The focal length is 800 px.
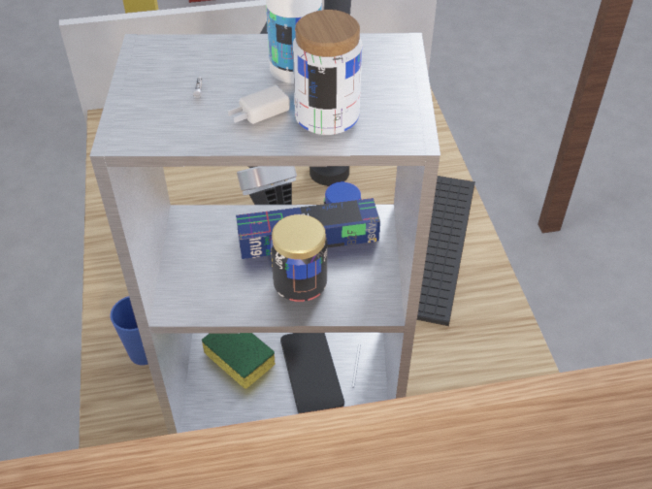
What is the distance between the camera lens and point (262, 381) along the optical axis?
50.09 inches

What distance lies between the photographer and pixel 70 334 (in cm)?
242.1

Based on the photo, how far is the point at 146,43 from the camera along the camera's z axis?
0.924 metres

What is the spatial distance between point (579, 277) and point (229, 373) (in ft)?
5.337

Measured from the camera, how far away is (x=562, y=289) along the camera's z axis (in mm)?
2546

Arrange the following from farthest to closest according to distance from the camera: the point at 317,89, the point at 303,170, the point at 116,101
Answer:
the point at 303,170, the point at 116,101, the point at 317,89

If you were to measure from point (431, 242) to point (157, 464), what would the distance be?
0.909 meters

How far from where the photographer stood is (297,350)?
130.3 centimetres

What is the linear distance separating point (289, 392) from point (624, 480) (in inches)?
21.87

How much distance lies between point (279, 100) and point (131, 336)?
0.563m

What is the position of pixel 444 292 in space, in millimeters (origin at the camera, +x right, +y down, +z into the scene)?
(206, 83, 1393)

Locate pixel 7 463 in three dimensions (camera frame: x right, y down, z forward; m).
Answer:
(-0.253, 0.174, 0.635)

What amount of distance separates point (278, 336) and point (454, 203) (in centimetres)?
45.0

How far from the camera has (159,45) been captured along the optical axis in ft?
3.022

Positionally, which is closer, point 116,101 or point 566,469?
point 566,469

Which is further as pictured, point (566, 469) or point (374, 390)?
point (374, 390)

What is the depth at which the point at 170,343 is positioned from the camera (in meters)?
1.137

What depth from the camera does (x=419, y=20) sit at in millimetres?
1751

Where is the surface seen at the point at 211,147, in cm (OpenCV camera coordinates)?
(-11.4, -9.6, 80.0)

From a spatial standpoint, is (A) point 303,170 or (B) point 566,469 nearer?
(B) point 566,469

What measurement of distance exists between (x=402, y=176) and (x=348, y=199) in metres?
0.345

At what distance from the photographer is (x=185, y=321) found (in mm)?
1003

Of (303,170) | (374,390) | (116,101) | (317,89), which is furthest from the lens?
(303,170)
